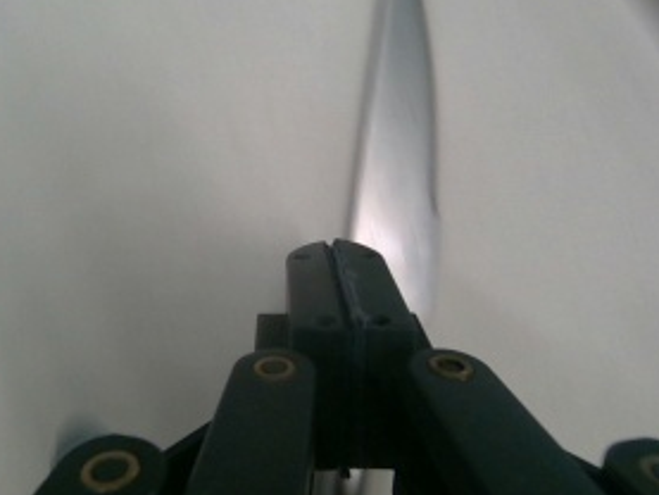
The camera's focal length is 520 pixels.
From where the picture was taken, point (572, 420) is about 4.7 in away.
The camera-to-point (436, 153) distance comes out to 5.0 in.
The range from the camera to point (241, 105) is 5.0 in.
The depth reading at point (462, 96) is 5.1 in.
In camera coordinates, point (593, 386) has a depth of 4.7 in.
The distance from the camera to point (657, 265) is 4.9 in.
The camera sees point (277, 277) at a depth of 4.8 in.
